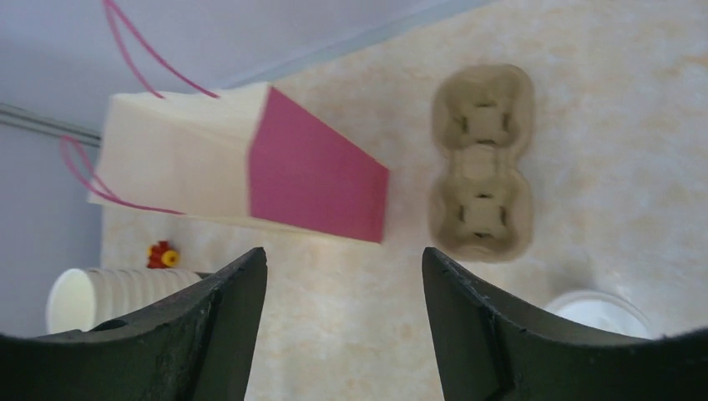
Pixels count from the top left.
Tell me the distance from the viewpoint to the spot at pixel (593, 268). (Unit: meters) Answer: 0.398m, roughly.
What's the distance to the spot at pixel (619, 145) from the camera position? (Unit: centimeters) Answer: About 40.2cm from the camera.
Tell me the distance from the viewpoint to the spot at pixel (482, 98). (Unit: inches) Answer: The camera is 16.6in from the spot at pixel (482, 98).
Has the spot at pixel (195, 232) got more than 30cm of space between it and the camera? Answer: yes
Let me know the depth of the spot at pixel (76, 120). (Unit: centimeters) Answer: Roughly 77.6cm.
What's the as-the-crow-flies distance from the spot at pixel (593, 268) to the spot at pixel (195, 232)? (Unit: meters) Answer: Close to 0.621m.
